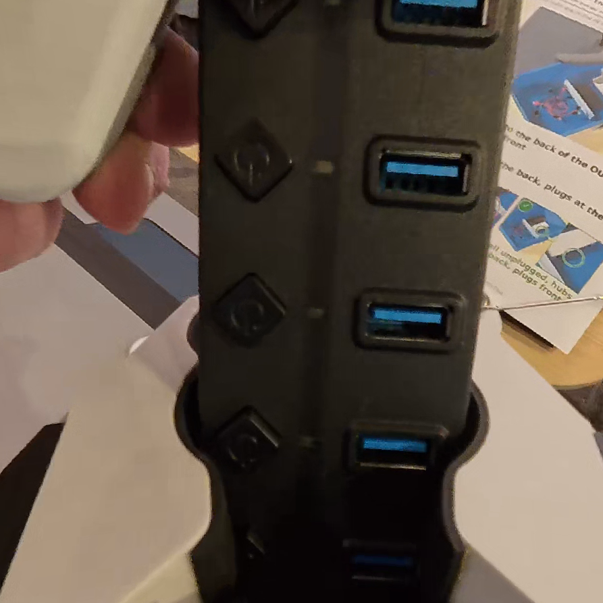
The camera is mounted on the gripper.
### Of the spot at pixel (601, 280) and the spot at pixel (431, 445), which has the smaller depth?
That's the spot at pixel (431, 445).

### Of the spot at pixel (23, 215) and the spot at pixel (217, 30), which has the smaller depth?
That's the spot at pixel (217, 30).

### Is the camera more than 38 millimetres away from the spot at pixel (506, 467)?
yes

